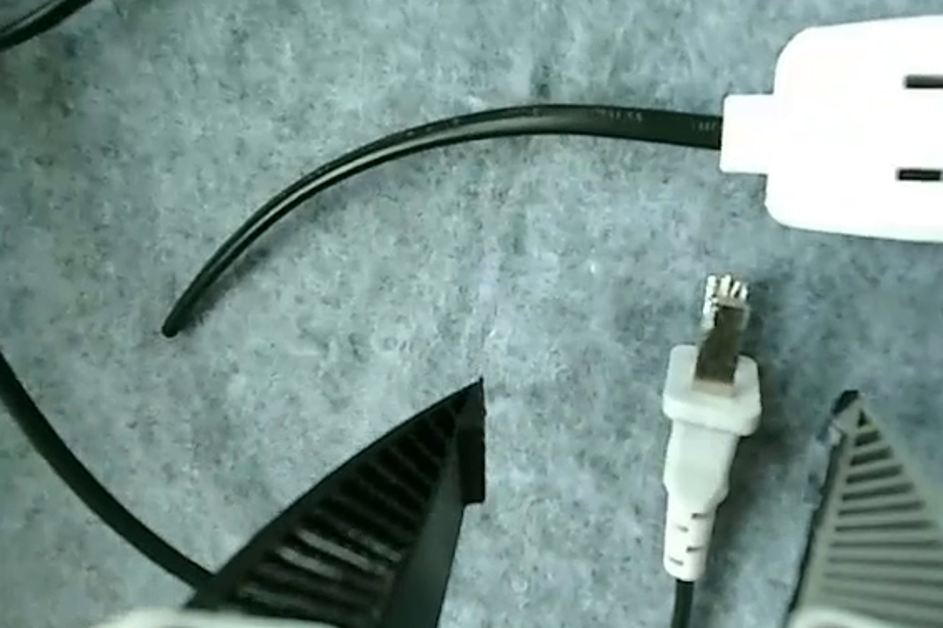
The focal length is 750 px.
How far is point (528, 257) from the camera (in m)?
0.139
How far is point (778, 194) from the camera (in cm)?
10.6
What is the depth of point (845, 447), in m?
0.107
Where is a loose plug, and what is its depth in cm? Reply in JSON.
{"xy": [710, 417], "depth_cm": 12.8}
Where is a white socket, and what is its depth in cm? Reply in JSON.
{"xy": [912, 127], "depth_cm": 9.9}
